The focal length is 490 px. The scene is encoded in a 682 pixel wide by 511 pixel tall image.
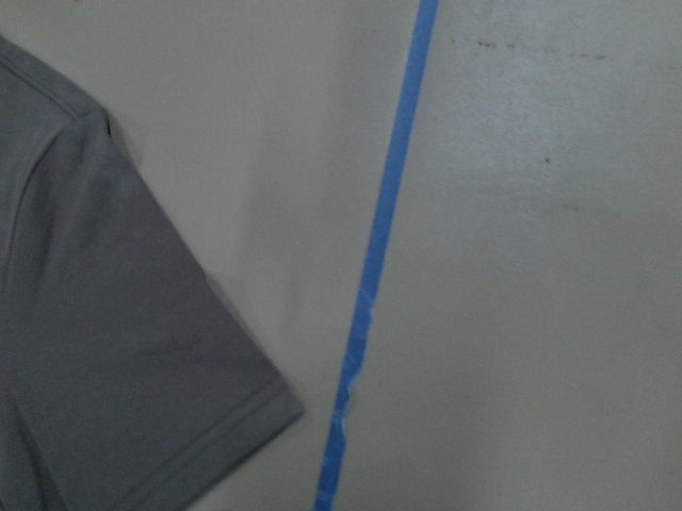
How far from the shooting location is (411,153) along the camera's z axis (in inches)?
10.42

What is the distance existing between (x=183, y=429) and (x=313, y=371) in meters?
0.08

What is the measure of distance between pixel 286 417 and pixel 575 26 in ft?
0.84

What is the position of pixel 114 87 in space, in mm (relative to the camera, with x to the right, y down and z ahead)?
(-138, -101, 298)

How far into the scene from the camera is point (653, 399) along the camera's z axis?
0.759 ft

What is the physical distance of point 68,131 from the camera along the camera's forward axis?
0.30 meters

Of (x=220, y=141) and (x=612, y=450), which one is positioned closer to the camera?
(x=612, y=450)

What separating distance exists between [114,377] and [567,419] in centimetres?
23.7

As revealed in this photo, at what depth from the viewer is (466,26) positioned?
0.883ft

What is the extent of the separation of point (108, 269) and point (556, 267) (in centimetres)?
24.4

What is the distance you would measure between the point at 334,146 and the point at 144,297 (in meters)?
0.14

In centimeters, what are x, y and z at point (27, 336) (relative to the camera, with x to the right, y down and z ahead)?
(-18.2, 4.8, 28.4)

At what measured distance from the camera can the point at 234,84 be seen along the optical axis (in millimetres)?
286

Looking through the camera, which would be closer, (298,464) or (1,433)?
(298,464)

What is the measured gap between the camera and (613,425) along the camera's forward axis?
23.2 cm

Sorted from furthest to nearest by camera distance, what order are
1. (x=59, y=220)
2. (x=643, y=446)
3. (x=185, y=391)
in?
(x=59, y=220) > (x=185, y=391) > (x=643, y=446)

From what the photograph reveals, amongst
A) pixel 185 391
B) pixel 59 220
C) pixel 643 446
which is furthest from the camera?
pixel 59 220

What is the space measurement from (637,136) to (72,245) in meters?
0.31

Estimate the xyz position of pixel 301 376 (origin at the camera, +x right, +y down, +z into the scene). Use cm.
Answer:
(-2.2, 6.4, 25.8)

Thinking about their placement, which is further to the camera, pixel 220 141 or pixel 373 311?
pixel 220 141

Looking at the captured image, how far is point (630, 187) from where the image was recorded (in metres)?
0.25

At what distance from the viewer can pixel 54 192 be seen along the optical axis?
0.963 feet

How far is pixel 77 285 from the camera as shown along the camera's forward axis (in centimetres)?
28.4
